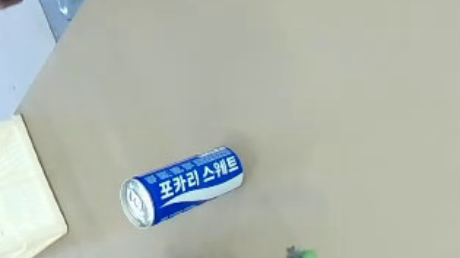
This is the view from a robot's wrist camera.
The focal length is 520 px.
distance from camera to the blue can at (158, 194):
50.3 cm.
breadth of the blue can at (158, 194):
4.6 cm.
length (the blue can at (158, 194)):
13.9 cm.
